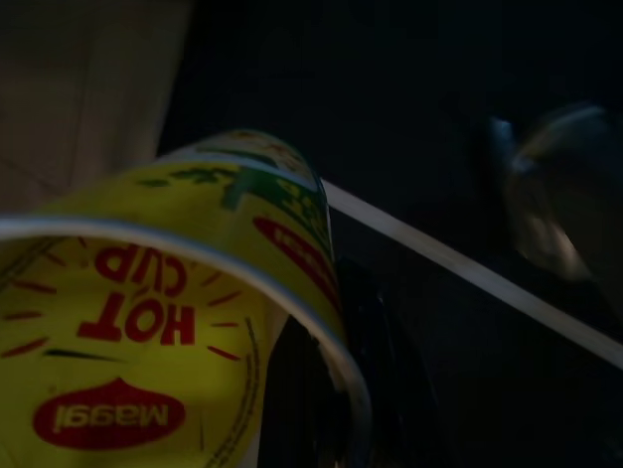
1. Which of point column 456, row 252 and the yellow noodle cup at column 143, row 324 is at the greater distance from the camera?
Point column 456, row 252.
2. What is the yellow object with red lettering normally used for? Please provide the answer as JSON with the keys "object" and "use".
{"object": "Maggi Hot Cup", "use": "holding and preparing an instant food such as noodles"}
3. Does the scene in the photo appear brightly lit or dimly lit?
The scene appears dimly lit.
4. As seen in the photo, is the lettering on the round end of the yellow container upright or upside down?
Upside down
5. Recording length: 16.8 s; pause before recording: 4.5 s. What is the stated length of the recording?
16.8 s
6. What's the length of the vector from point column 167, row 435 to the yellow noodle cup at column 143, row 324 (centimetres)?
2.9 cm.
